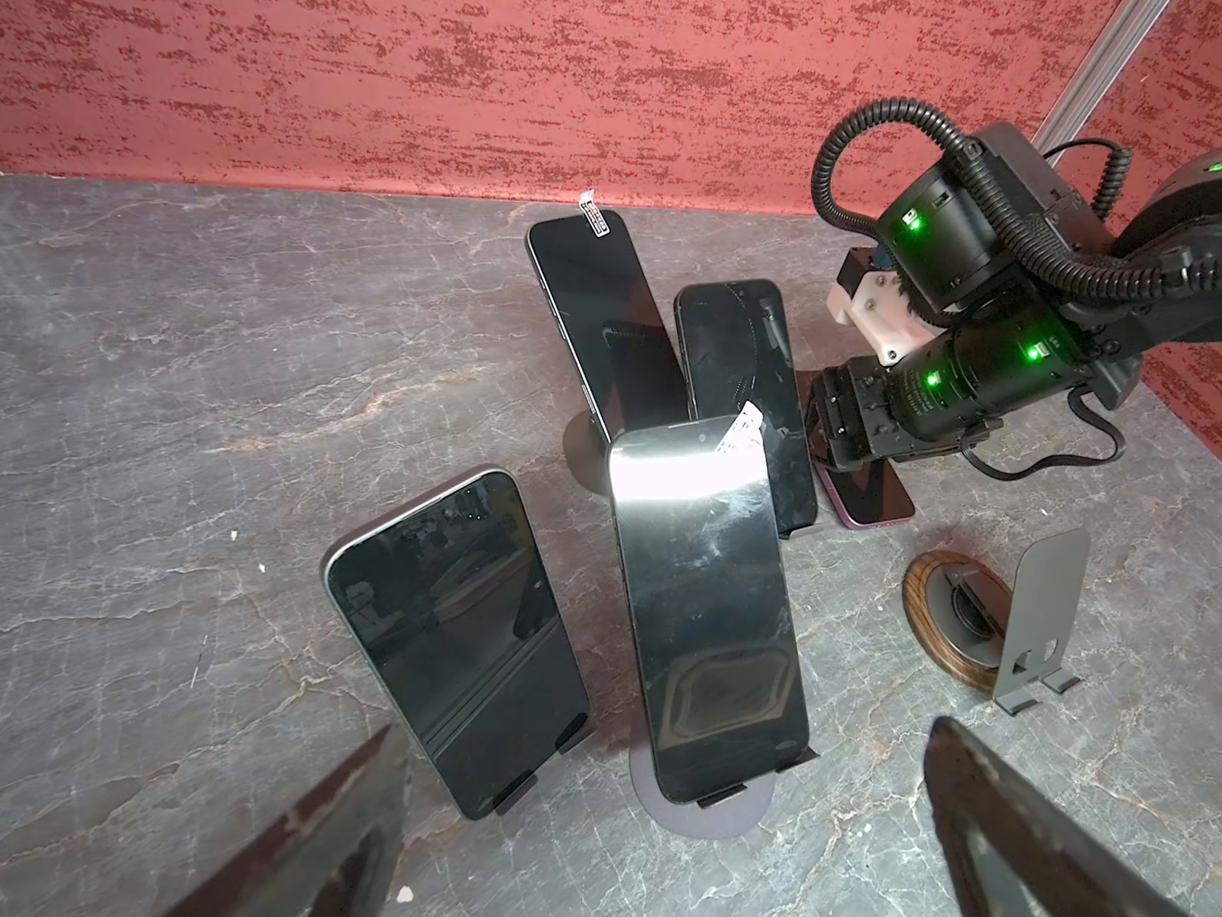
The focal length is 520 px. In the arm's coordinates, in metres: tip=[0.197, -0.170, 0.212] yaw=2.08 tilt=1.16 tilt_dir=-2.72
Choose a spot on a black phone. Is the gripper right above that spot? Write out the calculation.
Black phone: pixel (437, 584)
Spot straight below the gripper: (582, 849)
Offset right in the image ≈ -0.068 m
Offset up in the image ≈ 0.067 m
Image right, in the arm's axes = (cos(yaw), sin(yaw)) = (cos(2.08), sin(2.08)) = (-0.487, 0.873)
Image up, in the arm's axes = (-sin(yaw), cos(yaw)) = (-0.873, -0.487)
Move = offset right × image right + offset up × image up = -0.068 × (-0.487, 0.873) + 0.067 × (-0.873, -0.487) = (-0.025, -0.092) m
Target = tip + move = (0.197, -0.170) + (-0.025, -0.092) = (0.172, -0.262) m
Length of the move = √((-0.025)² + (-0.092)²) = 0.095 m
Lined up (within 0.02 m)? 0.095 ≥ 0.02, so no
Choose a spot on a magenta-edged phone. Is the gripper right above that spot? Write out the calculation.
Magenta-edged phone: pixel (869, 494)
Spot straight below the gripper: (582, 849)
Offset right in the image ≈ 0.203 m
Offset up in the image ≈ 0.212 m
Image right, in the arm's axes = (cos(yaw), sin(yaw)) = (cos(2.08), sin(2.08)) = (-0.487, 0.873)
Image up, in the arm's axes = (-sin(yaw), cos(yaw)) = (-0.873, -0.487)
Move = offset right × image right + offset up × image up = 0.203 × (-0.487, 0.873) + 0.212 × (-0.873, -0.487) = (-0.284, 0.074) m
Target = tip + move = (0.197, -0.170) + (-0.284, 0.074) = (-0.087, -0.096) m
Length of the move = √((-0.284)² + 0.074²) = 0.293 m
Lined up (within 0.02 m)? 0.293 ≥ 0.02, so no
